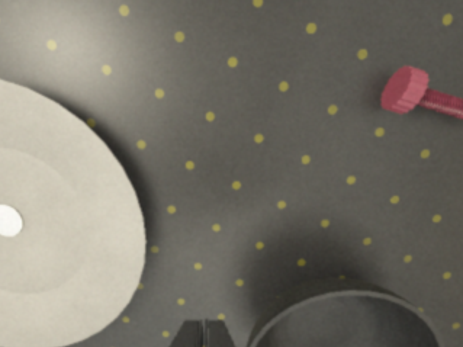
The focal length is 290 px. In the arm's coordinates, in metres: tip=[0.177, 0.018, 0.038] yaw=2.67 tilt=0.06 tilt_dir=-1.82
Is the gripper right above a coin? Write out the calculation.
Coin: at (6, 219)
Spot straight below the gripper: (211, 232)
Error right in the picture ≈ -0.141 m
Error up in the picture ≈ 0.015 m
Picture right, in the arm's axes = (cos(yaw), sin(yaw)) = (cos(2.67), sin(2.67)) = (-0.891, 0.454)
Picture up, in the arm's axes = (-sin(yaw), cos(yaw)) = (-0.454, -0.891)
Move = error right × picture right + error up × picture up = -0.141 × (-0.891, 0.454) + 0.015 × (-0.454, -0.891) = (0.119, -0.077) m
New position = tip + move = (0.177, 0.018) + (0.119, -0.077) = (0.296, -0.059) m
Distance to move = √(0.119² + (-0.077)²) = 0.142 m
Lined up (within 0.02 m)? 0.142 ≥ 0.02, so no
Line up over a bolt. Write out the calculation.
Bolt: at (412, 87)
Spot straight below the gripper: (211, 232)
Error right in the picture ≈ 0.110 m
Error up in the picture ≈ 0.093 m
Picture right, in the arm's axes = (cos(yaw), sin(yaw)) = (cos(2.67), sin(2.67)) = (-0.891, 0.454)
Picture up, in the arm's axes = (-sin(yaw), cos(yaw)) = (-0.454, -0.891)
Move = error right × picture right + error up × picture up = 0.110 × (-0.891, 0.454) + 0.093 × (-0.454, -0.891) = (-0.140, -0.033) m
New position = tip + move = (0.177, 0.018) + (-0.140, -0.033) = (0.037, -0.015) m
Distance to move = √((-0.140)² + (-0.033)²) = 0.144 m
Lined up before the move (within 0.02 m)? 0.144 ≥ 0.02, so no
